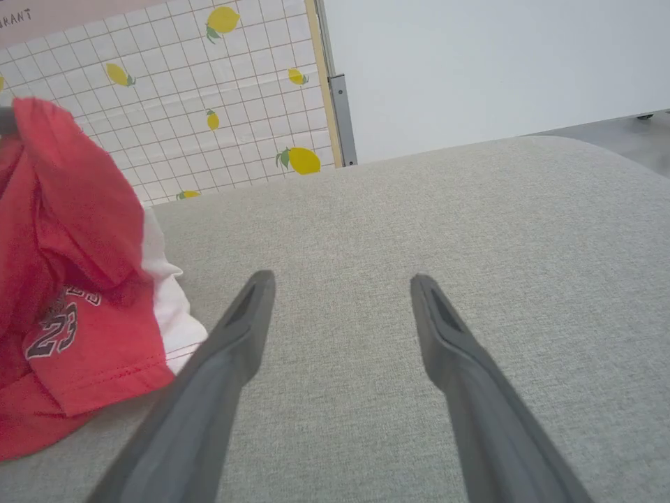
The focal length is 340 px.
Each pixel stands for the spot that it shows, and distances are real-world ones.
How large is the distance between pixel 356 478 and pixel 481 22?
3.664ft

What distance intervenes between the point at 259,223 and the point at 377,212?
0.393 ft

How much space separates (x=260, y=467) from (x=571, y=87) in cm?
129.9

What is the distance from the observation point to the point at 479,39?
0.941 metres

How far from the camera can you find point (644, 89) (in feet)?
3.445

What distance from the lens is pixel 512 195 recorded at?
12.57 inches

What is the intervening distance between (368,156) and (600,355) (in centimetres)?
99.7

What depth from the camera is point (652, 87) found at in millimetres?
1050

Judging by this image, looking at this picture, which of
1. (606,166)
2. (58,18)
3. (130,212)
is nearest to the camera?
(130,212)

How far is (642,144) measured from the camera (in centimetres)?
105.6

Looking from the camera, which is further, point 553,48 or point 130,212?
point 553,48

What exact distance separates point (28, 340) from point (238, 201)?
255 mm

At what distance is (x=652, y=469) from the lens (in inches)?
5.53

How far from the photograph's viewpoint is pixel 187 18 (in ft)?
2.462

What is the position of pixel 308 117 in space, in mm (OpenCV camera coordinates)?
(-70, -348, 889)

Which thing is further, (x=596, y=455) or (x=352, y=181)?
(x=352, y=181)

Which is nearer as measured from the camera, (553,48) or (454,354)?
(454,354)

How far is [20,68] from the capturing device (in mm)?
772

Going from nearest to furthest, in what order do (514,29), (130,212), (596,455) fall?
(596,455), (130,212), (514,29)

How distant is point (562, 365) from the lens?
0.594 feet

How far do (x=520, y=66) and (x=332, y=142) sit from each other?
59.9 cm

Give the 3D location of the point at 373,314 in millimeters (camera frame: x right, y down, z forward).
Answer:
(24, 41, 225)

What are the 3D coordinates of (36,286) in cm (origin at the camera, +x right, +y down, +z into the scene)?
(-17.1, 2.0, 18.9)
